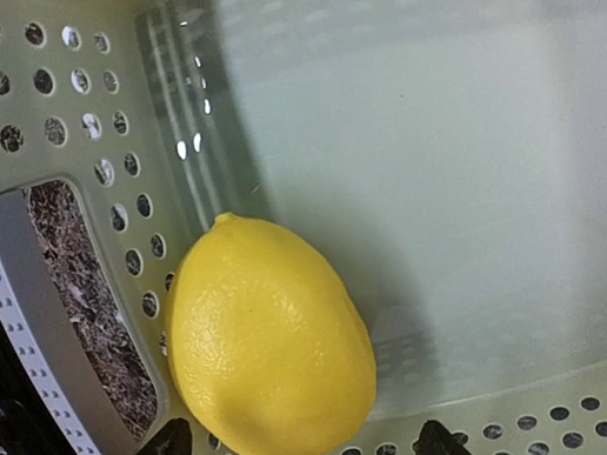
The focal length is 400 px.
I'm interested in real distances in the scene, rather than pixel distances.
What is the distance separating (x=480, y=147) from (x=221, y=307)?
0.324ft

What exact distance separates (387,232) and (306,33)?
75 millimetres

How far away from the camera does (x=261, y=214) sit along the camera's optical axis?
14.6 cm

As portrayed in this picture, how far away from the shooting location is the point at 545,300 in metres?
0.138

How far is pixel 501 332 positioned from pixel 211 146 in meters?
0.133

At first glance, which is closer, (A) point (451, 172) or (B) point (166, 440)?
(B) point (166, 440)

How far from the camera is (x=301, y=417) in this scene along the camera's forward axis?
10.5 centimetres

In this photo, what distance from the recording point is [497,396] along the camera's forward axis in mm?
151

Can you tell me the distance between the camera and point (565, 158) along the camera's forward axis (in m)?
0.123

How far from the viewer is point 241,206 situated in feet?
0.480

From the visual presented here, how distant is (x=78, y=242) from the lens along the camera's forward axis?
0.321 feet

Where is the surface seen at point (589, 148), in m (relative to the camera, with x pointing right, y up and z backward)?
(0.105, 0.030, -0.120)

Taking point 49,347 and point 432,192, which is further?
point 432,192

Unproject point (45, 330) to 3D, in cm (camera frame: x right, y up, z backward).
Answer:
(-6.2, -2.5, -8.1)

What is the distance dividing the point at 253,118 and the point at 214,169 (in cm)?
2.4

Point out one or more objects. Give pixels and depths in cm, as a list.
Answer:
- yellow lemon (267,341): 10.1 cm

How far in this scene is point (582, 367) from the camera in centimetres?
14.3

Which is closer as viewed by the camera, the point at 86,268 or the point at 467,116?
the point at 86,268
